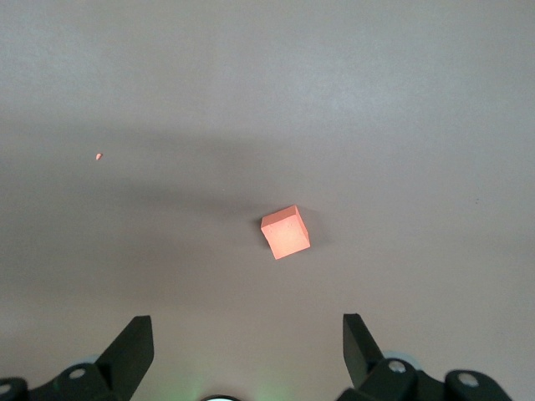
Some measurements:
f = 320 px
which way to nudge the arm for the orange block, left or right
(A) left
(B) right
Answer:
(B) right
How far should the end effector advance along its axis to be level with the orange block?
(A) 35.2 centimeters
(B) 64.3 centimeters
Answer:
(A) 35.2 centimeters
